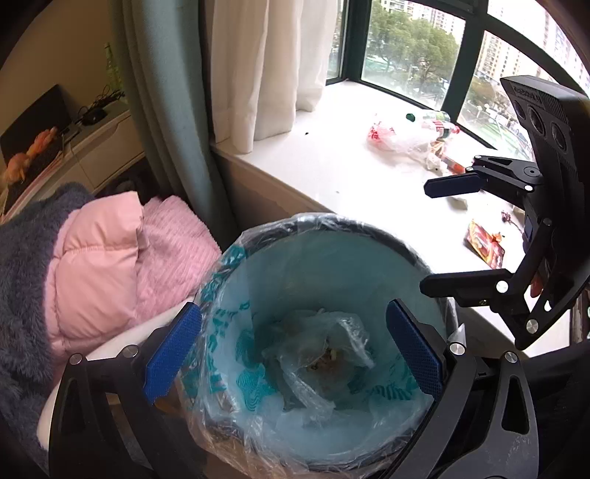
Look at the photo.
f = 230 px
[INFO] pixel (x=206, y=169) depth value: 49 centimetres
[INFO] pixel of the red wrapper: (x=484, y=248)
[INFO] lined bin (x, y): (x=416, y=254)
